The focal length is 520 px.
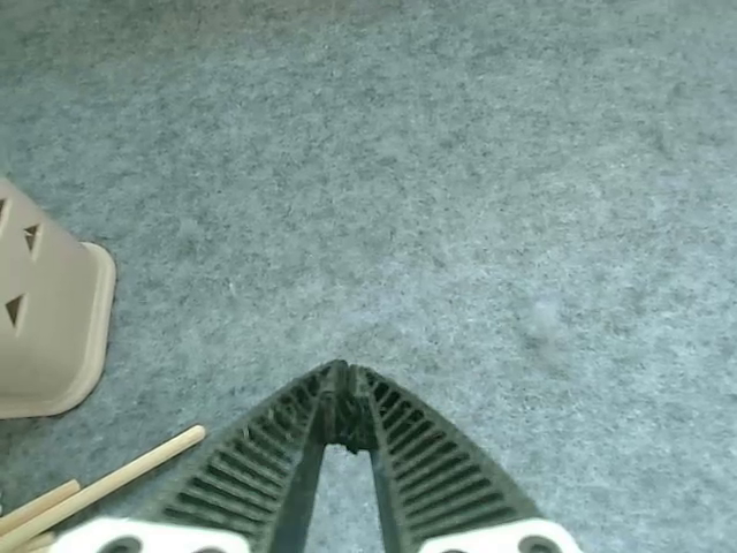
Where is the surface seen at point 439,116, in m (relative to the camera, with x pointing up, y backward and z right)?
(0.075, -0.243, 0.027)

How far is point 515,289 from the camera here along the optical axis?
203mm

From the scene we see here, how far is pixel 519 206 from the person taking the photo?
220 millimetres

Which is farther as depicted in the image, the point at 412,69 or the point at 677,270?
the point at 412,69

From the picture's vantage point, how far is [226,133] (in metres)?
0.25

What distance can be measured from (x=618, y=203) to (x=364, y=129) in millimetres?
116

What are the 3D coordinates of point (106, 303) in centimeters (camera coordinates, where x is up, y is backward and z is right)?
(-1.1, -21.0, -11.1)

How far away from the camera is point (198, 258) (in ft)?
0.72

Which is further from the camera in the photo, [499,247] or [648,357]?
[499,247]

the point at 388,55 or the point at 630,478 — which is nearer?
the point at 630,478

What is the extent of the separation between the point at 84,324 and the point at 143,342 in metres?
0.02

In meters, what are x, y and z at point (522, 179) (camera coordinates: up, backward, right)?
(0.042, -0.225, 0.061)

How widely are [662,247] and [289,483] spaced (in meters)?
0.18

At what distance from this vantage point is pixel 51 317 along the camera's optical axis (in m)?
0.18

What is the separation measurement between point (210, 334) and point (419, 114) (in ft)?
0.45

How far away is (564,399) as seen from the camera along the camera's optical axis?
184mm

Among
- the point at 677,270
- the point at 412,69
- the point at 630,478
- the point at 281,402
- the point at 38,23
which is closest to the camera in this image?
the point at 281,402

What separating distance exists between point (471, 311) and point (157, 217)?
14.3cm

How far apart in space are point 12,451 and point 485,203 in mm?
207

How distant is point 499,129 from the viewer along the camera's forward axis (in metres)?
0.24

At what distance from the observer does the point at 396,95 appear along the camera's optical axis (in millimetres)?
251

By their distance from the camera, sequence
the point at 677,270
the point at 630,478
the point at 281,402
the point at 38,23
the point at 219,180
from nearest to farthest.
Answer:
the point at 281,402 → the point at 630,478 → the point at 677,270 → the point at 219,180 → the point at 38,23

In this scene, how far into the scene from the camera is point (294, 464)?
0.300 feet
